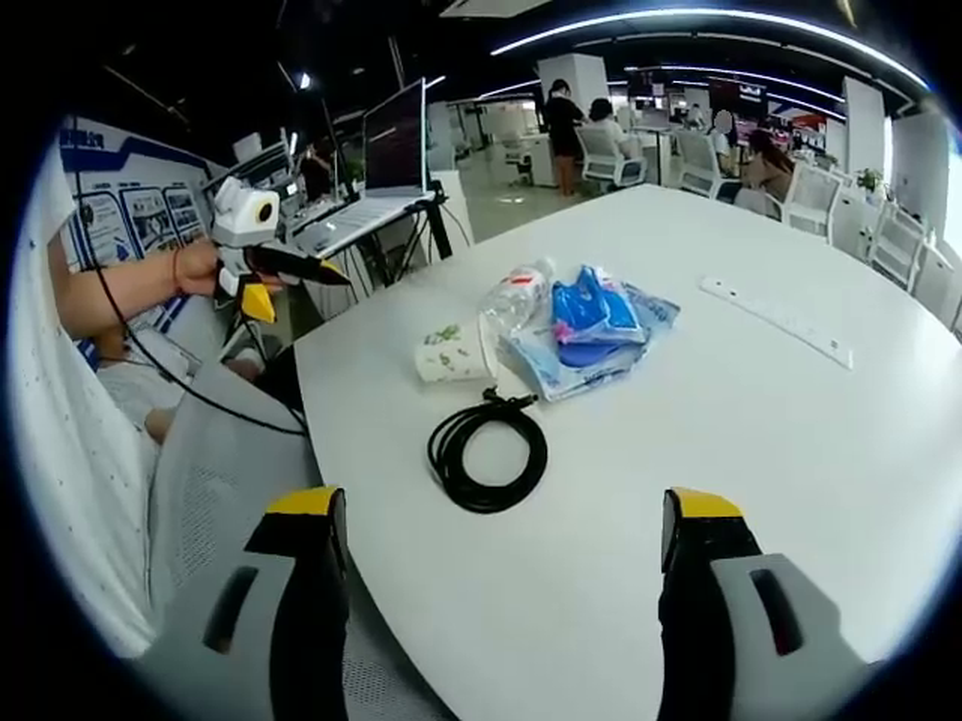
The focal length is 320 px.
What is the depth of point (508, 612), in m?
0.172
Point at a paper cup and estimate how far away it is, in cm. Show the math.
Location: (459, 352)
Edges: (454, 323), (457, 378)
Span in pixels = √((457 − 454)² + (378 − 323)²) = 55 px
Actual span ≈ 6.0 cm
Depth = focal length × actual span ÷ span in pixels = 320 × 6.0 ÷ 55 = 34.9 cm
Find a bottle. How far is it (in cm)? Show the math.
Location: (516, 299)
Edges: (507, 277), (537, 310)
Span in pixels = √((537 − 507)² + (310 − 277)²) = 45 px
Actual span ≈ 5.9 cm
Depth = focal length × actual span ÷ span in pixels = 320 × 5.9 ÷ 45 = 42.0 cm
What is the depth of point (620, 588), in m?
0.169
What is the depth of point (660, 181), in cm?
285.4
